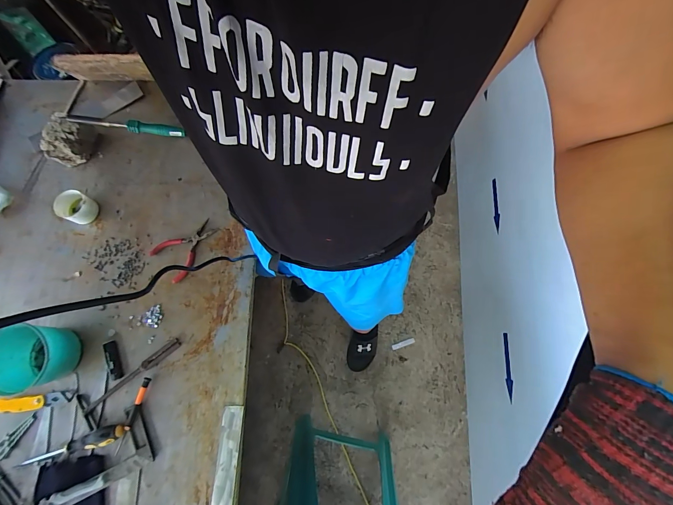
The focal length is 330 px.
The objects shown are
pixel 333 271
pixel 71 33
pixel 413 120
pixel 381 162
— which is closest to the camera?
pixel 413 120

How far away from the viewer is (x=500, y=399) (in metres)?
1.17

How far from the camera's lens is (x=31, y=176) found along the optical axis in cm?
79.3

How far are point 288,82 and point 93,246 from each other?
73.5 centimetres

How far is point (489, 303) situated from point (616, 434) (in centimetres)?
119.9

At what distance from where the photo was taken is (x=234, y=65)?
0.21m

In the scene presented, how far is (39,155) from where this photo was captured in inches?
31.85

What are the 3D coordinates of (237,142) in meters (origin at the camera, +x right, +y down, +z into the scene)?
(-0.090, -0.100, 0.291)

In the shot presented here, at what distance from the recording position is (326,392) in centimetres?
137.1

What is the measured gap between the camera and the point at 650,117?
0.25 metres

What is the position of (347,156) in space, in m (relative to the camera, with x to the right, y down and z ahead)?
(0.009, -0.083, 0.281)

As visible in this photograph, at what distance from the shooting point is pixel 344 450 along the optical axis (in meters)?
1.33

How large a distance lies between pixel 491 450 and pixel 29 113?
1757 millimetres

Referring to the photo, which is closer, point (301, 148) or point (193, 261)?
point (301, 148)

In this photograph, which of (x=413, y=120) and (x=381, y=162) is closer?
(x=413, y=120)

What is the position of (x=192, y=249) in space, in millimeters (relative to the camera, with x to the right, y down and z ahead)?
(-329, -8, 728)

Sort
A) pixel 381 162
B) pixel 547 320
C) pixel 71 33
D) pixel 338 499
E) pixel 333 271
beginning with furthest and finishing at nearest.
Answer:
pixel 71 33
pixel 338 499
pixel 547 320
pixel 333 271
pixel 381 162

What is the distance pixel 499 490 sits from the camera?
112.2cm

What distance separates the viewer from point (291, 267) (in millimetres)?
591

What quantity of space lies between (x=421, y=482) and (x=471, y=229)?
40.88 inches

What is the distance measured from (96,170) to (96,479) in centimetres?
66.4

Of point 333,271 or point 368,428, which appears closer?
point 333,271

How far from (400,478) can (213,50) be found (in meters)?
1.53
